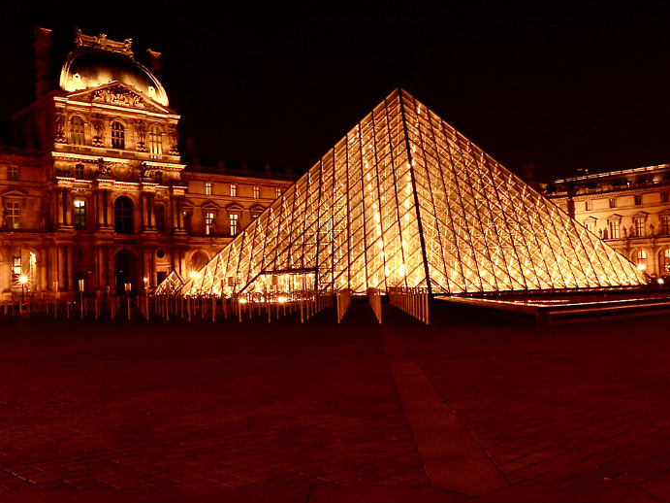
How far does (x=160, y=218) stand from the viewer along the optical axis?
46248 millimetres

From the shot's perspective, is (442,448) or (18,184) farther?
(18,184)

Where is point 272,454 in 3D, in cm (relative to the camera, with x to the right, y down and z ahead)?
(-41, 132, 455)

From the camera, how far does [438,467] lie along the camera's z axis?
416cm

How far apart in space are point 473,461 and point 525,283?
19888 millimetres

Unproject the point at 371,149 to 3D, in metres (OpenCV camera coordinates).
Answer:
(1.27, -3.61, 25.30)

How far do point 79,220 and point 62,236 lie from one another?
5.84 ft

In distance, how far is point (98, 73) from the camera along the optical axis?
44.0 m

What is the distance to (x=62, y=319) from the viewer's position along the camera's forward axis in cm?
2301

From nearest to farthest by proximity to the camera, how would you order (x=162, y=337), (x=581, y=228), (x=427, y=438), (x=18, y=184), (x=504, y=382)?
(x=427, y=438), (x=504, y=382), (x=162, y=337), (x=581, y=228), (x=18, y=184)

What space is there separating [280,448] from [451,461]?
1.16 metres

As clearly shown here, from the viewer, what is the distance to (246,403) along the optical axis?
21.1 ft

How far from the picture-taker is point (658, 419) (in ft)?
17.7

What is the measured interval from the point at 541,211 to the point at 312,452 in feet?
80.2

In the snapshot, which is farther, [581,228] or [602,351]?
[581,228]

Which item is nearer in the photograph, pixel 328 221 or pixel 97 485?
pixel 97 485

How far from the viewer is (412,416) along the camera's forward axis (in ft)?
18.6

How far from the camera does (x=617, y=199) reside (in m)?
65.5

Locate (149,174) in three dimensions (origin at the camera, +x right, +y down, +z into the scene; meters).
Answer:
(-11.89, -4.90, 45.01)

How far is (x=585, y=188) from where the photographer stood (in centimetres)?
6953

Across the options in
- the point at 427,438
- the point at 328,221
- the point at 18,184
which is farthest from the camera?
the point at 18,184

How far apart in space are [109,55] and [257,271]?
90.9ft

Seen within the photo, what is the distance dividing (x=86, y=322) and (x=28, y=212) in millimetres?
25233
